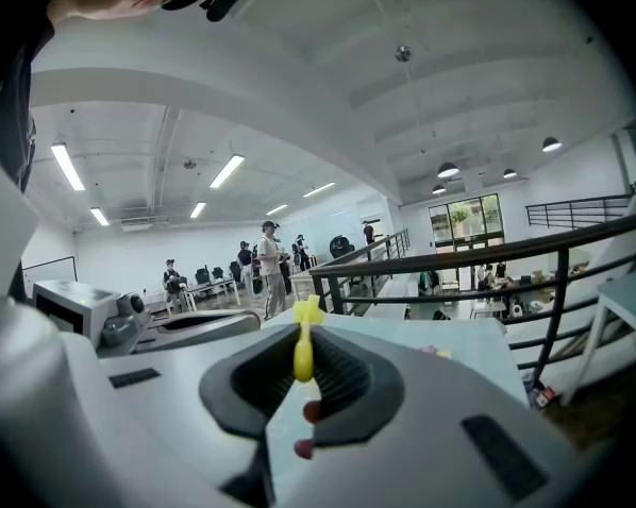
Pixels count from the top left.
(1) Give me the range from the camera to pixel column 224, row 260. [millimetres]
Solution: About 5381 millimetres.
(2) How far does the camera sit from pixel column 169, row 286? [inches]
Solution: About 140.9 inches.
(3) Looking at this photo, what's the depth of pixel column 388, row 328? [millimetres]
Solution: About 658 millimetres.
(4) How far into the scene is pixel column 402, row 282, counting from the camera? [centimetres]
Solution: About 303.5 centimetres.
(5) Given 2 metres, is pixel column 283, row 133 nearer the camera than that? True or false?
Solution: True.
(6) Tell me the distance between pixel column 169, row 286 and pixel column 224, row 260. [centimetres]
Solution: About 212.6 centimetres.
